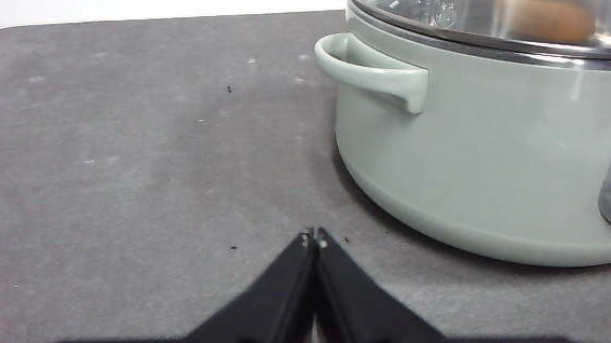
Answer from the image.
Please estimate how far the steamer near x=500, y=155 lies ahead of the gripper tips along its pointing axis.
The steamer near x=500, y=155 is 0.108 m ahead.
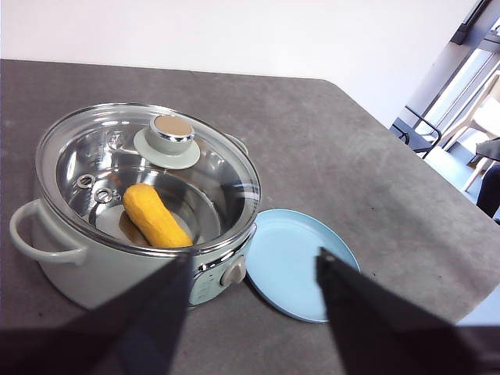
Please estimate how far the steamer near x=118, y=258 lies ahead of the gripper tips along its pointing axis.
The steamer near x=118, y=258 is 0.155 m ahead.
